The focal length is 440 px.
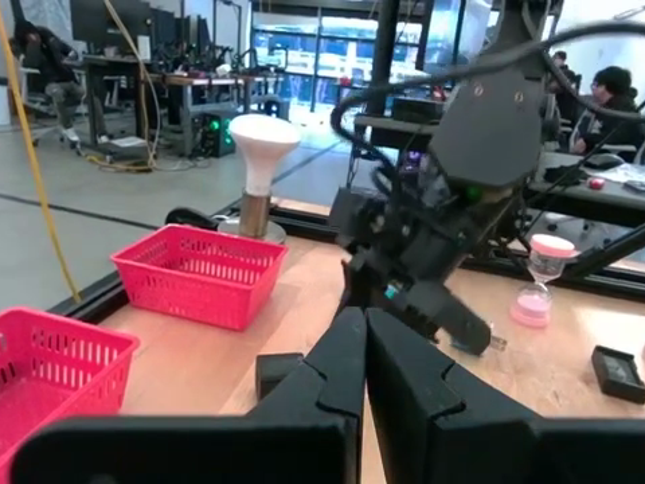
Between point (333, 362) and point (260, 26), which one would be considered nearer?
point (333, 362)

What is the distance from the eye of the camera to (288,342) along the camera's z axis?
16.50 inches

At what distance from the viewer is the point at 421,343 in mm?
84

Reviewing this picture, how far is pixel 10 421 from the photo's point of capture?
29.3 centimetres

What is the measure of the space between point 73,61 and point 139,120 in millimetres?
682

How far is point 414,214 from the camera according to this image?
0.318 m

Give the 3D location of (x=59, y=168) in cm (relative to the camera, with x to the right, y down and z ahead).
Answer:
(-227.3, -63.2, 374.4)

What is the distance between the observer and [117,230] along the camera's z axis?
268.9 cm

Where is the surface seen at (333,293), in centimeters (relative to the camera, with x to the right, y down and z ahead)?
(1.4, 6.2, 52.0)

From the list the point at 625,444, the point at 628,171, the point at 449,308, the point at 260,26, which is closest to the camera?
the point at 625,444

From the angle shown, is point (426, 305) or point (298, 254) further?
point (298, 254)

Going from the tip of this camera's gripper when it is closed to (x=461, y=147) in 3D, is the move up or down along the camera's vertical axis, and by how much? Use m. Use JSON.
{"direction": "up", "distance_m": 0.078}

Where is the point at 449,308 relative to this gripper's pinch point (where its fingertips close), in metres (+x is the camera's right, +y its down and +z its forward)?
(0.067, 0.020, 0.155)

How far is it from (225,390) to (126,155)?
157.92 inches

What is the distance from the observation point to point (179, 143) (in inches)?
172.33

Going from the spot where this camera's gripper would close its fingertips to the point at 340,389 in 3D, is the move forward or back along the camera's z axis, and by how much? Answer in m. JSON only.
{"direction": "back", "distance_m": 0.044}

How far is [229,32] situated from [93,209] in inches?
85.51

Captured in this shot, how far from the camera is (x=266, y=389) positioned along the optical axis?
32.7 cm

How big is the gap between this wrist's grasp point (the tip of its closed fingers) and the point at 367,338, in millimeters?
20

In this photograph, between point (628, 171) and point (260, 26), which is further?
point (260, 26)

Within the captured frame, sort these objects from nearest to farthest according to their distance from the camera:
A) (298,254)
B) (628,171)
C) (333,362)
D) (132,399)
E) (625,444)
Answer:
(625,444)
(333,362)
(132,399)
(298,254)
(628,171)

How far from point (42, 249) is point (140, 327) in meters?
2.368

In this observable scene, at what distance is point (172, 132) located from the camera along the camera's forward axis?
4.353 meters

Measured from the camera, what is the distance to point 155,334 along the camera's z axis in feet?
1.330

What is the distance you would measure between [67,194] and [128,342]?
11.061 ft

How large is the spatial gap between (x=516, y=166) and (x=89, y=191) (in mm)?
3571

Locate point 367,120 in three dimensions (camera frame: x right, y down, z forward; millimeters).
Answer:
(110, -298, 1071)
